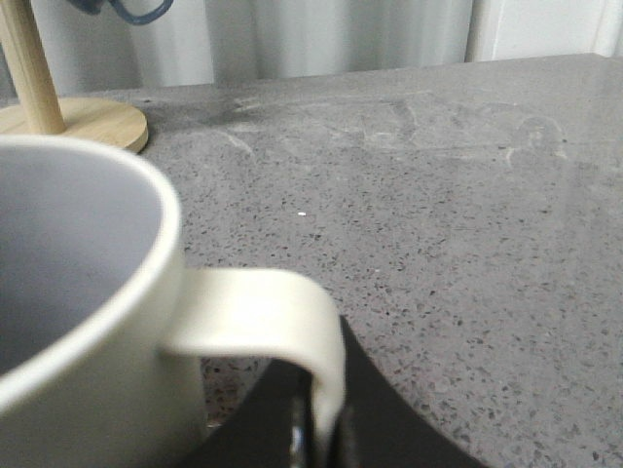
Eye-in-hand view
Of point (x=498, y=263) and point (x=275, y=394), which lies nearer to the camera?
Point (x=275, y=394)
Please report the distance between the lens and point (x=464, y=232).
244 millimetres
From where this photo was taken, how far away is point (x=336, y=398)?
74 millimetres
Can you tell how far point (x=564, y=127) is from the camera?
357 millimetres
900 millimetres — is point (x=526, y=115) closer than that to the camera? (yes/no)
Yes
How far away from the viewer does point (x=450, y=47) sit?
521 millimetres
